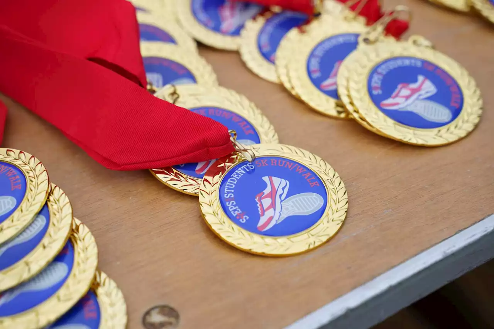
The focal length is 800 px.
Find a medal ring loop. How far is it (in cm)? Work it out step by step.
Position in the image: (241, 147)
Edges: (228, 130), (252, 160)
Apparent span = sqrt((252 - 228)^2 + (160 - 130)^2) = 38 px
Physical span: about 1.9 cm
Depth = focal length * physical span / apparent span = 800 * 1.9 / 38 = 40.0 cm
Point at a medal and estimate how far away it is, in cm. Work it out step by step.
Position in the image: (273, 200)
Edges: (199, 196), (347, 203)
Apparent span = sqrt((347 - 199)^2 + (203 - 196)^2) = 148 px
Physical span: about 6.9 cm
Depth = focal length * physical span / apparent span = 800 * 6.9 / 148 = 37.3 cm
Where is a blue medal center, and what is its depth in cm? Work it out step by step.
Position in the image: (273, 196)
Edges: (219, 191), (326, 201)
Apparent span = sqrt((326 - 219)^2 + (201 - 191)^2) = 107 px
Physical span: about 5.1 cm
Depth = focal length * physical span / apparent span = 800 * 5.1 / 107 = 38.1 cm
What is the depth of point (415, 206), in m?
0.386
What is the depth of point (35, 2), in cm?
43.3
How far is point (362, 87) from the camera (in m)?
0.425
